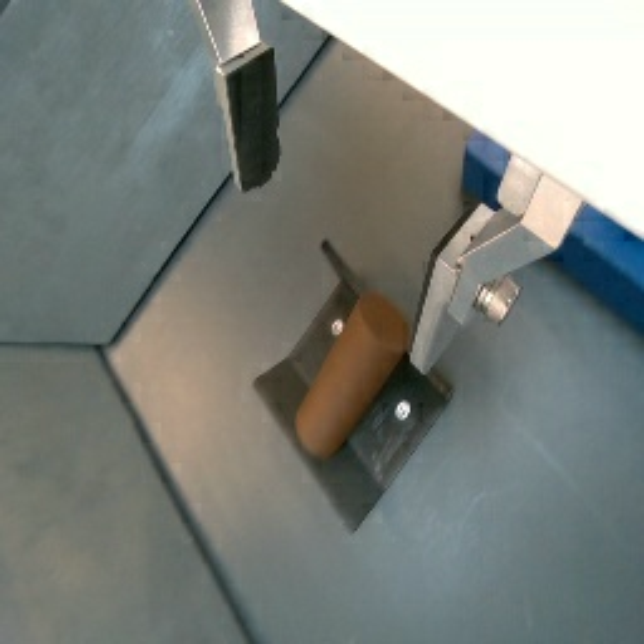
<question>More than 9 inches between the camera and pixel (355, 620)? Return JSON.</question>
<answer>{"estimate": true}</answer>
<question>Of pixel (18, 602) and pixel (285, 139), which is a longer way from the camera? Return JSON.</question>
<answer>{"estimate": "pixel (285, 139)"}</answer>
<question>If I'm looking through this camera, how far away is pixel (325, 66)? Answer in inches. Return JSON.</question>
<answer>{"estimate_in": 15.7}</answer>
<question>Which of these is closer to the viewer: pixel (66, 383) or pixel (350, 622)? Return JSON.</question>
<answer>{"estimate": "pixel (350, 622)"}</answer>
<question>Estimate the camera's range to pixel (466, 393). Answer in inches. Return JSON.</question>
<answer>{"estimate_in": 12.3}</answer>
